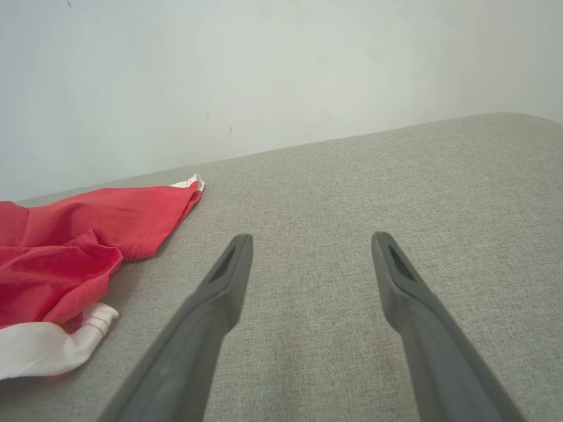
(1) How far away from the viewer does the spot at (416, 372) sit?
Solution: Approximately 6.6 centimeters.
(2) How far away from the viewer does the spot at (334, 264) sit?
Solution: Approximately 20.8 centimeters.
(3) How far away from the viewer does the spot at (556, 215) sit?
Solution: Approximately 19.7 centimeters.
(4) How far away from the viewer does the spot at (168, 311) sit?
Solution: Approximately 21.0 centimeters.
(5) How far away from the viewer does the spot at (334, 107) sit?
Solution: Approximately 56.7 centimeters.
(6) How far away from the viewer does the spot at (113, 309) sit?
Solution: Approximately 21.9 centimeters.
